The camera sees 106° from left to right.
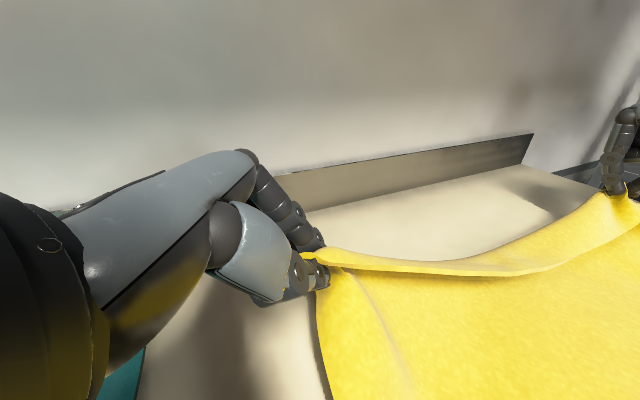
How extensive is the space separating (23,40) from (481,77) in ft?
1.81

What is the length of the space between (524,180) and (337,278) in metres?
0.51

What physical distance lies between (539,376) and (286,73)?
357mm

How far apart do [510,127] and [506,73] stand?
0.400 feet

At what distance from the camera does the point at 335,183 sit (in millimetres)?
373

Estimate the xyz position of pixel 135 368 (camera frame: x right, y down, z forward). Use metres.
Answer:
(-0.138, 0.126, 0.180)

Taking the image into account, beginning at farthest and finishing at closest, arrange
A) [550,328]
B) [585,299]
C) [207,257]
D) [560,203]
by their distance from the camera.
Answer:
[560,203] > [585,299] > [550,328] > [207,257]

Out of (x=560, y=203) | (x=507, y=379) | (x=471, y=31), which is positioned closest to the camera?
(x=507, y=379)

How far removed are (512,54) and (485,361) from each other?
470 mm

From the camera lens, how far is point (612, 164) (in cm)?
28.5

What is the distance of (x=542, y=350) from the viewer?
0.19m

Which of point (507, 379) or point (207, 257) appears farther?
point (507, 379)

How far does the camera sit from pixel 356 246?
0.31 m

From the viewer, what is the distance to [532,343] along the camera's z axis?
19.8 cm

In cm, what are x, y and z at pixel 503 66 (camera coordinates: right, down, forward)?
(31.1, -22.6, 40.8)

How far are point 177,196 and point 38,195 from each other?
29.3 centimetres

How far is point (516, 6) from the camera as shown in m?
0.36

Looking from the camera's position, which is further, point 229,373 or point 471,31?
point 471,31

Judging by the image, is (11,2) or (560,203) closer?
(11,2)

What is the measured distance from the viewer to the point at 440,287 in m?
0.23

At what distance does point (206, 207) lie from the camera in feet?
0.26

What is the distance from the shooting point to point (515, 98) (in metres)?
0.46

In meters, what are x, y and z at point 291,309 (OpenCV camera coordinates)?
(-0.027, 0.104, 0.229)
